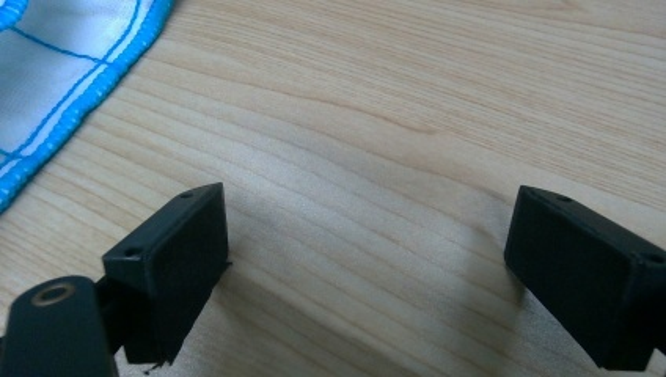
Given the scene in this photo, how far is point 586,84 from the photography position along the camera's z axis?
13.1 centimetres

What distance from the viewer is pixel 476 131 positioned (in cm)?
12.1

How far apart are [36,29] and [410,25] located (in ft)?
0.53

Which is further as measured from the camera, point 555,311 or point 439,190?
point 439,190

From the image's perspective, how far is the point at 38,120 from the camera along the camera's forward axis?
123mm

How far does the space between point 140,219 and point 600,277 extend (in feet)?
0.39

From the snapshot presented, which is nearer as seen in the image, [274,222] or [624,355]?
[624,355]

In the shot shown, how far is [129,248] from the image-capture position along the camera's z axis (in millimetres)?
60

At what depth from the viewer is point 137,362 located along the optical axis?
0.211ft

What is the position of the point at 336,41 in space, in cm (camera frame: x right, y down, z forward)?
(0.2, -6.1, 14.2)

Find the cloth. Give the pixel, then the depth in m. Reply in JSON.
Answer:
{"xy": [71, 77], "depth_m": 0.133}

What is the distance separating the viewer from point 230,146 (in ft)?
0.39

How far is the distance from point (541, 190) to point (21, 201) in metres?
0.15

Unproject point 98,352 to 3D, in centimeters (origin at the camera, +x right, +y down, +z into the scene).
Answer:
(-3.1, 2.2, 4.5)

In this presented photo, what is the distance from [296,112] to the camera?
125 mm

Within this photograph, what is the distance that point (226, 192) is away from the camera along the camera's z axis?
11.0 cm

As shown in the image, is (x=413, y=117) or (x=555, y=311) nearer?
(x=555, y=311)

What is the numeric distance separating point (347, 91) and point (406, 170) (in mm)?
39
